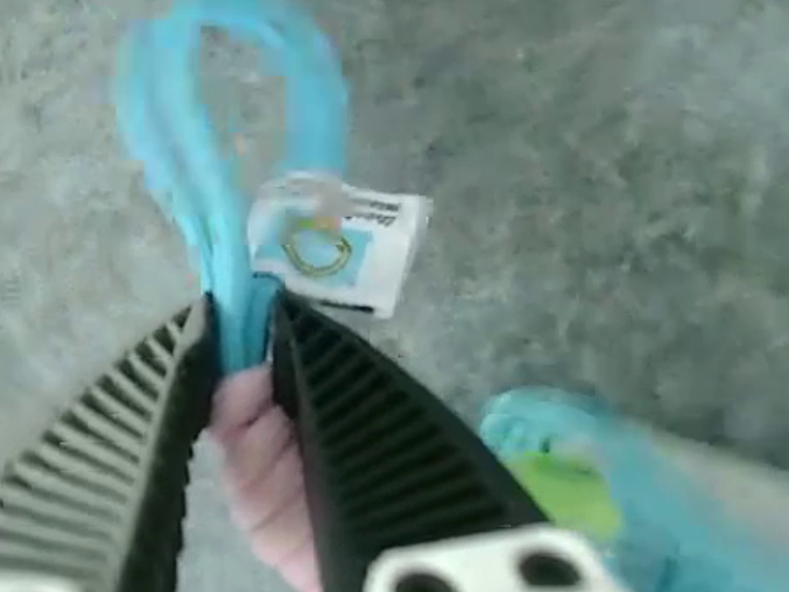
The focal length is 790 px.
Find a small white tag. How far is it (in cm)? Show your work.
Position in the image: (339, 242)
Edges: (249, 217), (412, 260)
Size in pixels = √((412 − 249)² + (260 − 217)²) = 169 px
Actual size ≈ 3.0 cm
Depth = focal length × actual size ÷ size in pixels = 790 × 3.0 ÷ 169 = 14.0 cm
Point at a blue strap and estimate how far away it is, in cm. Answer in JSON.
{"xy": [166, 127], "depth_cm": 13.8}
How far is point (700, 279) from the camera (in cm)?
20.2
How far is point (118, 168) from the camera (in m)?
0.208
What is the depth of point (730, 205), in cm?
19.9
